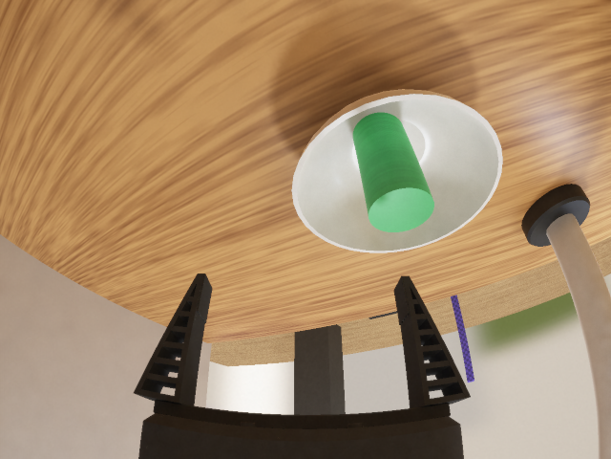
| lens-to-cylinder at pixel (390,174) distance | 13.9 centimeters. |
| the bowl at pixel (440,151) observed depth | 19.3 centimeters. |
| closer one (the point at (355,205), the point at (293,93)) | The point at (293,93). |
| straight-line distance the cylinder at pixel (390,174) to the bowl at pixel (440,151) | 8.3 centimeters. |
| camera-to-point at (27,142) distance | 17.2 centimeters. |
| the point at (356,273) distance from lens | 34.8 centimeters. |
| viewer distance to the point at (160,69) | 14.7 centimeters. |
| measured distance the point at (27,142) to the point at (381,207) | 29.3 centimeters. |
